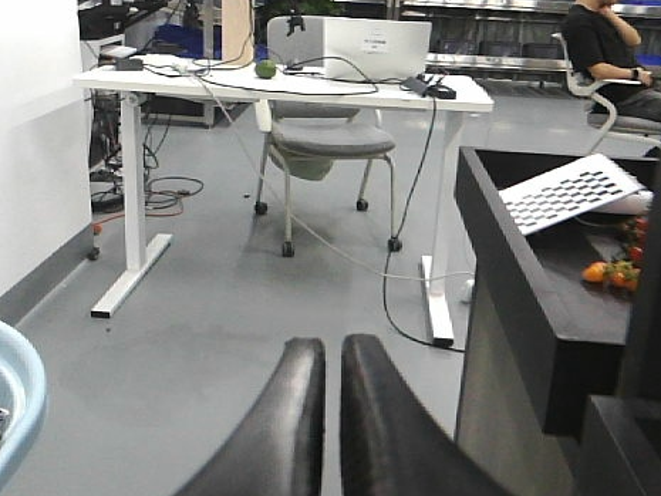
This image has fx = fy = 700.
Does point (354, 41) lie beyond 5m of the camera?
[1] Yes
[2] No
-> 2
Measure the straight-line distance from point (492, 326) to point (344, 280).
[1] 1.42m
[2] 0.72m
-> 1
Q: distance between point (34, 112) and point (357, 459)?
[1] 1.14m
[2] 4.51m
[3] 2.27m
[4] 0.58m
-> 3
In terms of distance from the camera, does point (357, 459) exceed point (492, 326)?
[1] Yes
[2] No
-> 2
depth check: point (34, 112) beyond point (344, 280)?
[1] No
[2] Yes
-> 1
I want to know how far point (128, 122) is from the camera.
[1] 1.55m
[2] 3.39m
[3] 5.02m
[4] 2.29m
-> 4
